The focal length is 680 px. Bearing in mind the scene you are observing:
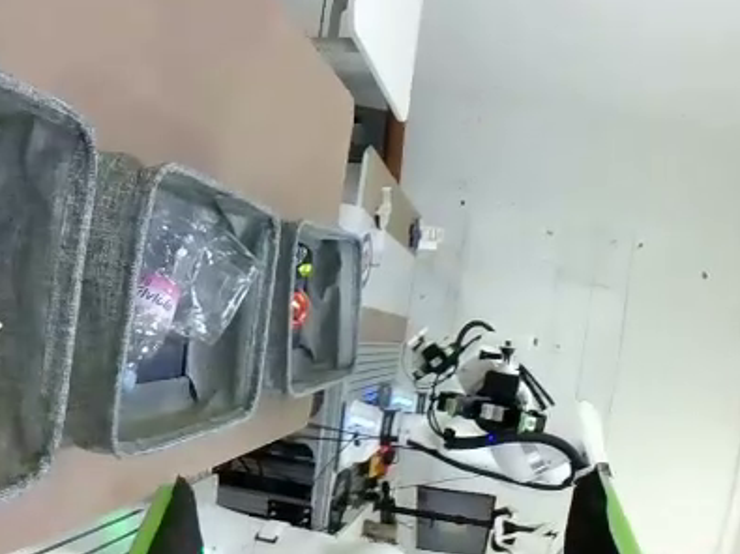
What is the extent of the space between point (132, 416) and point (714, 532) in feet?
11.59

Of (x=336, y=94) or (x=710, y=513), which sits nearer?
(x=336, y=94)

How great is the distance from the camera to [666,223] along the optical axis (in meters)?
3.42

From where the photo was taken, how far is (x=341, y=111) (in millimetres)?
1138

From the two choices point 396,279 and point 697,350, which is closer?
point 396,279

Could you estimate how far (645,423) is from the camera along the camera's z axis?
3.34 metres

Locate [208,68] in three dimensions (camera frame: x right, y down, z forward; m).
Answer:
(-0.165, -0.219, 0.673)

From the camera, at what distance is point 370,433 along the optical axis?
2.12m

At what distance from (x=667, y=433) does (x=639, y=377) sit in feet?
1.11

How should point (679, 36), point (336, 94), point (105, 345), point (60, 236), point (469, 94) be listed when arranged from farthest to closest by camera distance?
point (469, 94) → point (679, 36) → point (336, 94) → point (105, 345) → point (60, 236)

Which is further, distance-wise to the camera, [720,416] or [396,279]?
[720,416]

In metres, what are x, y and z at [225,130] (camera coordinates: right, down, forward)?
(-0.158, -0.164, 0.732)

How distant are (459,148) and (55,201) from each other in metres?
3.50

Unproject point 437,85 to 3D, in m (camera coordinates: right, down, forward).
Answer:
(0.392, -1.106, 3.806)

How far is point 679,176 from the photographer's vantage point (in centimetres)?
341.1

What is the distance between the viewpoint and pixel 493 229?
144.13 inches

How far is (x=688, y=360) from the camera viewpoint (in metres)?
3.31

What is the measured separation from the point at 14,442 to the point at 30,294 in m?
0.09

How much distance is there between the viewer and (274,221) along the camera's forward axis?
2.309ft

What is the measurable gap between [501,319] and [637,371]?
0.79m

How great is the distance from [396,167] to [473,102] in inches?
22.88

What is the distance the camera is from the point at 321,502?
2.04 metres

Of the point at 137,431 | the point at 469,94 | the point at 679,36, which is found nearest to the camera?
the point at 137,431
